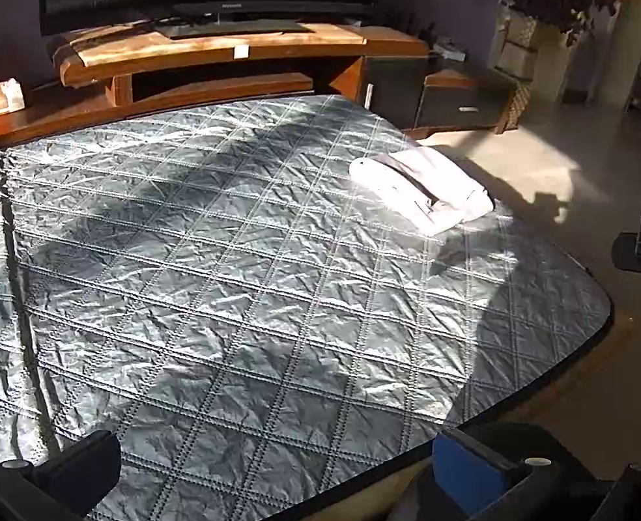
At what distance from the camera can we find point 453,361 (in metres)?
0.41

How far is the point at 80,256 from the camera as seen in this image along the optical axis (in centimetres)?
45.2

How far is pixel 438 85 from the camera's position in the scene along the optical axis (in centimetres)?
168.7

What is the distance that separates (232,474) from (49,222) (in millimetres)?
367

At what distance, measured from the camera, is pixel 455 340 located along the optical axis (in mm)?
436

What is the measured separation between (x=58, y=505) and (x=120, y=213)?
494 millimetres

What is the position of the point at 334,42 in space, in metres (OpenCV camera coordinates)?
(0.051, -0.642, 1.326)

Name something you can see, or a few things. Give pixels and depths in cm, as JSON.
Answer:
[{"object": "silver quilted bed cover", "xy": [181, 282], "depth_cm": 44.3}, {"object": "folded pale grey garment", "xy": [421, 189], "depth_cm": 60.7}, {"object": "wooden TV stand", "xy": [233, 53], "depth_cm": 118.4}]

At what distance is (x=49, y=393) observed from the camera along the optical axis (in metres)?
0.32

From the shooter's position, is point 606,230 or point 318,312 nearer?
point 318,312

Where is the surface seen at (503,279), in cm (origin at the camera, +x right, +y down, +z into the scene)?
(20.7, 1.7, 52.2)

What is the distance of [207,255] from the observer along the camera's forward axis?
47.9 cm

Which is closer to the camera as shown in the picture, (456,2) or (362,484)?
(362,484)

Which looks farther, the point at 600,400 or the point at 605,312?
the point at 600,400

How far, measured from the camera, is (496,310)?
0.48 m

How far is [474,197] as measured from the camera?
612 mm

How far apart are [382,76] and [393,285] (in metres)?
1.21

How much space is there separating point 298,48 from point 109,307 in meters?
1.09
